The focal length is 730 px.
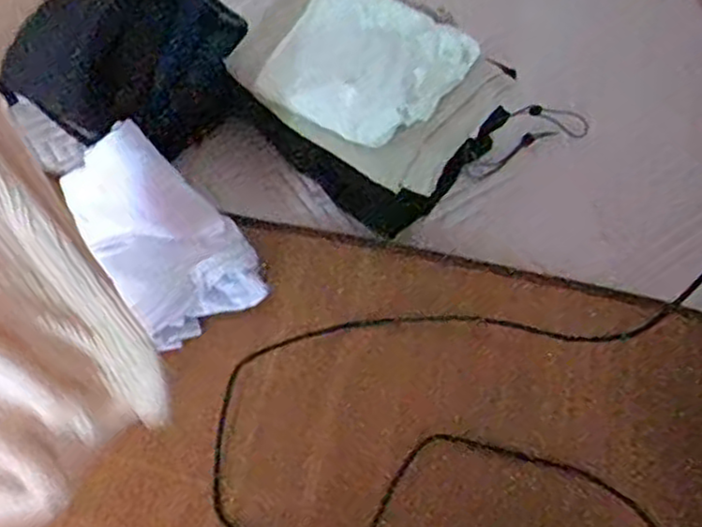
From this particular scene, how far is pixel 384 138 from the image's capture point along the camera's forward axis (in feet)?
2.341

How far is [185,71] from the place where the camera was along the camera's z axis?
0.786 metres

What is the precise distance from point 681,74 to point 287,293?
617 mm

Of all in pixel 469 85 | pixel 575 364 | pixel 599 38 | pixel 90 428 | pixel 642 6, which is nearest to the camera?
pixel 90 428

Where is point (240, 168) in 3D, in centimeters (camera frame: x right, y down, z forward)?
(-12.5, -10.7, 81.7)

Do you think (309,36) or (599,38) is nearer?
(309,36)

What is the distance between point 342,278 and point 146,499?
11.39 inches

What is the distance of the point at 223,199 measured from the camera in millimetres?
823

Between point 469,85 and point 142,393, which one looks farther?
point 469,85

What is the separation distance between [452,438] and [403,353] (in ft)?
0.306

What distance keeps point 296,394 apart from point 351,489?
3.99 inches

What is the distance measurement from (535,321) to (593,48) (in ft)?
1.722

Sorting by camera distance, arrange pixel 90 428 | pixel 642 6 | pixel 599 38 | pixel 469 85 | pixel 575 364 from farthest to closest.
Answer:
pixel 599 38, pixel 642 6, pixel 469 85, pixel 575 364, pixel 90 428

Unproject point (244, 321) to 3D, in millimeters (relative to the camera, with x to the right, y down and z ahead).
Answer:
(-112, 60, 757)

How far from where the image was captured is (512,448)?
0.690m

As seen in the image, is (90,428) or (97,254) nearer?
(90,428)

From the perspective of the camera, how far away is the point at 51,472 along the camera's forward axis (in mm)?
520

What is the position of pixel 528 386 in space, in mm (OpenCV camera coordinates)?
(166, 116, 697)

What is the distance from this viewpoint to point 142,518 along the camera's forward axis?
66.6 centimetres

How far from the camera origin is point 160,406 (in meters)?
0.555

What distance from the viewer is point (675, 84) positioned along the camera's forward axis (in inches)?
39.89

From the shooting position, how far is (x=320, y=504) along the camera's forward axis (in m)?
0.674

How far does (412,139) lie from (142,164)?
275 mm
